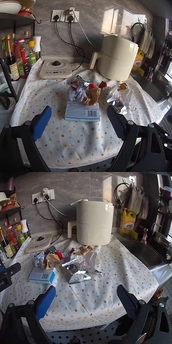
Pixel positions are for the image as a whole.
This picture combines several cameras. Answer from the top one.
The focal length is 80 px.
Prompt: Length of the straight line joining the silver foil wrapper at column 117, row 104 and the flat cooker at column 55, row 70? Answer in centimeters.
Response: 33.4

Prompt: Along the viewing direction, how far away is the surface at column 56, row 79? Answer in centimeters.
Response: 37.1

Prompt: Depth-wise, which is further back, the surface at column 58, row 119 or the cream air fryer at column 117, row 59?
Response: cream air fryer at column 117, row 59

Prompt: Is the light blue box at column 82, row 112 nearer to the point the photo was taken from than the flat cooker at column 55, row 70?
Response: yep

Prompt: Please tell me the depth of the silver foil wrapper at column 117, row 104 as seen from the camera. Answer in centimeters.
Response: 26.8

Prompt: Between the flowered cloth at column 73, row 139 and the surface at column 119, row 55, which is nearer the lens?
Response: flowered cloth at column 73, row 139

